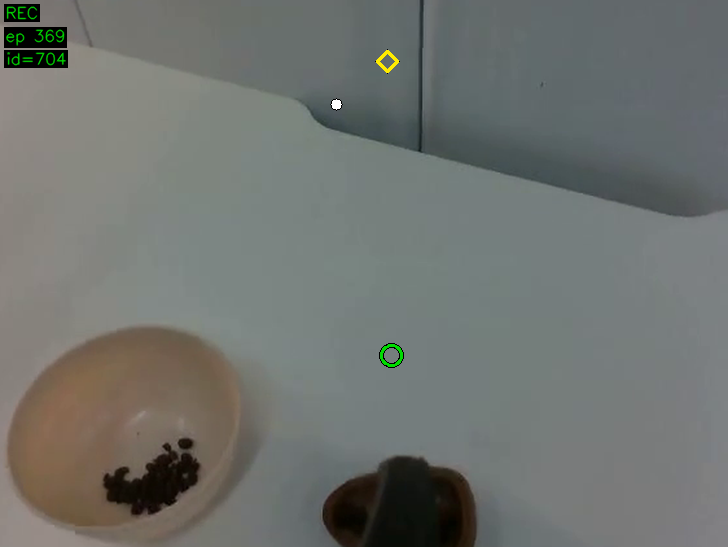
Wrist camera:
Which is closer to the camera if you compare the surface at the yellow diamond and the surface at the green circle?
the surface at the green circle
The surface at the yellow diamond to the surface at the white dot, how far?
8.8 cm
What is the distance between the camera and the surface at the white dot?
79.3 cm
